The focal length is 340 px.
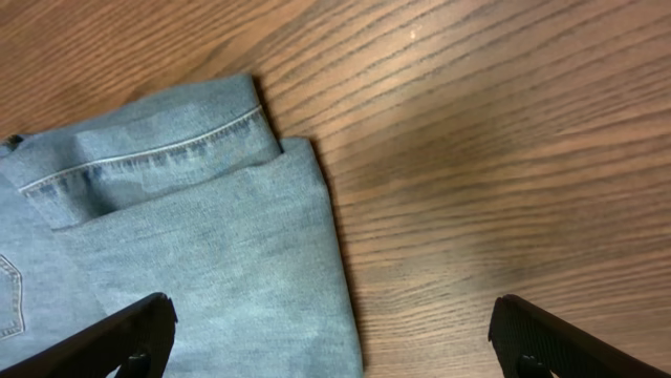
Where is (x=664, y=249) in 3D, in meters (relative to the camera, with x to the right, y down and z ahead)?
(0.183, 0.034, 0.186)

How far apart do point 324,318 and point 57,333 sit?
30.6cm

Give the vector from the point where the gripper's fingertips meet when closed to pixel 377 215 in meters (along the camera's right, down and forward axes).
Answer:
(0.030, -0.016, 0.130)

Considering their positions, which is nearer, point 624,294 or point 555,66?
point 555,66

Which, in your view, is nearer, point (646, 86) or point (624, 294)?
point (646, 86)

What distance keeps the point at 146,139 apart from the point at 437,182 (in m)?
0.194

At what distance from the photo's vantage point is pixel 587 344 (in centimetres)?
6.4

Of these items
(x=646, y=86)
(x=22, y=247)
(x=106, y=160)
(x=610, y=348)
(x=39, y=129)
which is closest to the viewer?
(x=610, y=348)

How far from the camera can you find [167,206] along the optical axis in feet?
0.778

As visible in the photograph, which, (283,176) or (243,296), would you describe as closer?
(283,176)

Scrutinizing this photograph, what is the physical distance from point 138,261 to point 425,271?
0.694 ft

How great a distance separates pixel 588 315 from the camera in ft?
0.675

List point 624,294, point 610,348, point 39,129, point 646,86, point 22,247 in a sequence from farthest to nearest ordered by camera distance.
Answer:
point 22,247 > point 39,129 > point 624,294 > point 646,86 > point 610,348

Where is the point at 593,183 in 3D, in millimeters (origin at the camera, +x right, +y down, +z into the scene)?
(144, -2, 186)

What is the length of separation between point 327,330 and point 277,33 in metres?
0.204

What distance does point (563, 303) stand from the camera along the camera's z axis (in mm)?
208

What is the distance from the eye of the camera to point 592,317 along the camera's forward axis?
0.673ft

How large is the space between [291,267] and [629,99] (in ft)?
0.710

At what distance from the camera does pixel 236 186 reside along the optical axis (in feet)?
0.746

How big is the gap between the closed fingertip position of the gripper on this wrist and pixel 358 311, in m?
0.164

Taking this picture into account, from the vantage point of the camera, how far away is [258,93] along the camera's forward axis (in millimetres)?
224

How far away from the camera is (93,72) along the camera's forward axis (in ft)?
0.836

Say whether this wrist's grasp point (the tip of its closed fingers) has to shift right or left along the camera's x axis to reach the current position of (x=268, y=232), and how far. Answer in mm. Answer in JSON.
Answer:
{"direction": "left", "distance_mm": 43}

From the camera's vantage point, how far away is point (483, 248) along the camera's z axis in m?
0.212

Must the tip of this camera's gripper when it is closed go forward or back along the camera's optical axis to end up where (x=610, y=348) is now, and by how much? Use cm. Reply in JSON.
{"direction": "back", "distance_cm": 3.2}

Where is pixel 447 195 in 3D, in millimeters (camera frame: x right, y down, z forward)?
(71, 5, 209)

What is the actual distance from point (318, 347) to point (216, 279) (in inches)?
3.55
